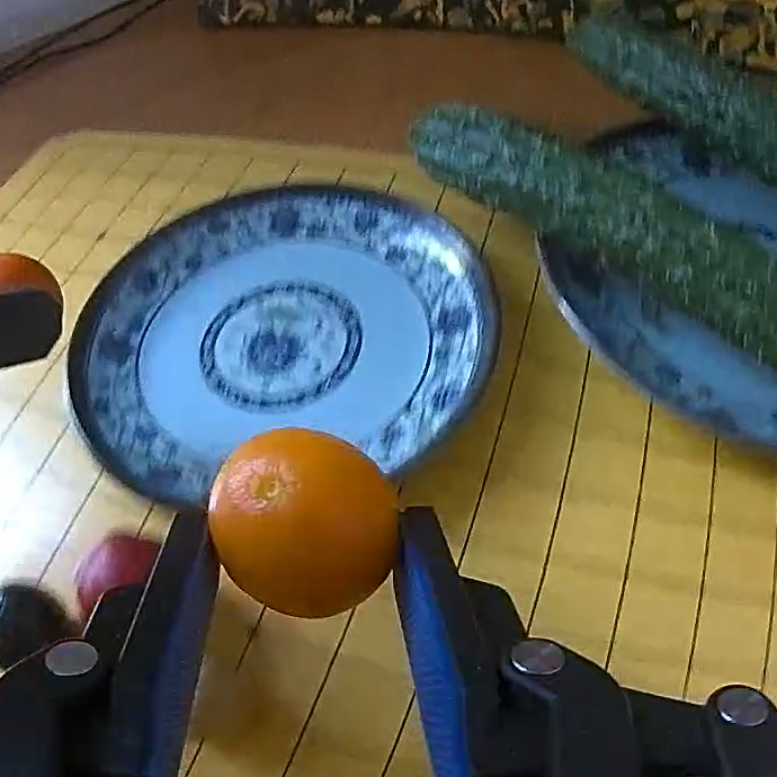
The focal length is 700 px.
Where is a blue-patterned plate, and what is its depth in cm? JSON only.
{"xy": [341, 311], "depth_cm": 24.5}
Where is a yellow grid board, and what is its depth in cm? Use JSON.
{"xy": [691, 560], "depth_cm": 17.0}
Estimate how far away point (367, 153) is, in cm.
31.1
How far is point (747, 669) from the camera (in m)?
0.146
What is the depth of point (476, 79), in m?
0.352
